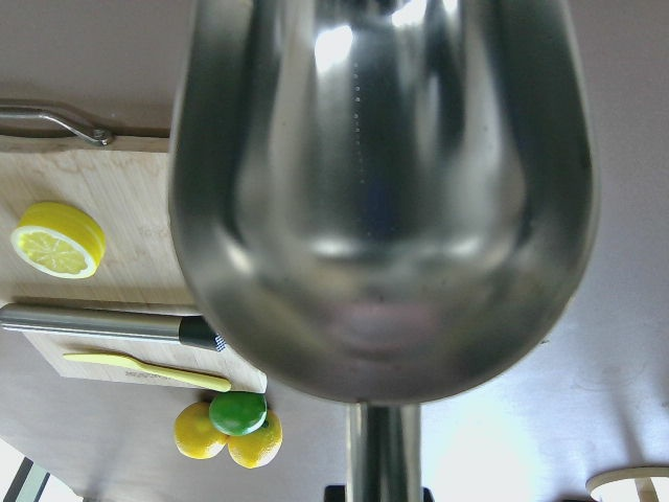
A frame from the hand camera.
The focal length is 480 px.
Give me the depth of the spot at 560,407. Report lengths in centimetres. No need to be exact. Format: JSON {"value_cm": 53}
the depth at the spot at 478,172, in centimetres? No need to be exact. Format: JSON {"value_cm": 15}
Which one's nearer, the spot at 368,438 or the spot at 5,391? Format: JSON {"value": "spot at 368,438"}
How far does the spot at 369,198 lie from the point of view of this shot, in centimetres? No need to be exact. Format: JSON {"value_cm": 15}
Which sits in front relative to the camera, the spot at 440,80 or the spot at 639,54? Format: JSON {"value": "spot at 440,80"}
